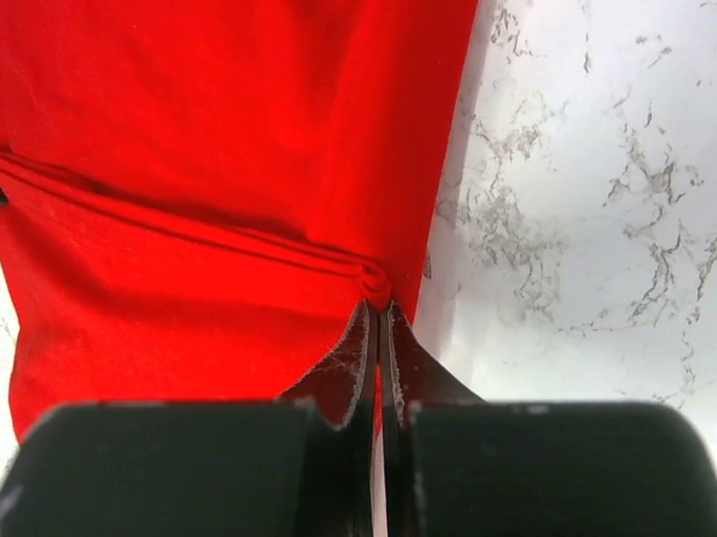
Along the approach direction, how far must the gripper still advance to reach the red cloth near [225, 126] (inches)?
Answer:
2.6in
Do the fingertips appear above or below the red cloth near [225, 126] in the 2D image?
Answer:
below
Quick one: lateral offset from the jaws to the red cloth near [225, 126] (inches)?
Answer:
left 2.2in
